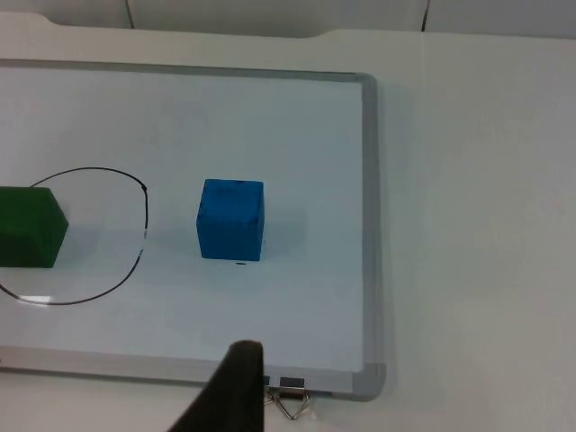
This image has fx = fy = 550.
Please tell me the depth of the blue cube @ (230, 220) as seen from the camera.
The distance between the lens and the blue cube @ (230, 220) is 43.1cm.
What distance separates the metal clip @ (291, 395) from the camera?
The metal clip @ (291, 395) sits 39.4cm from the camera.
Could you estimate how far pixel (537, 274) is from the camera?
The image puts pixel (537, 274) at a depth of 45.8cm.
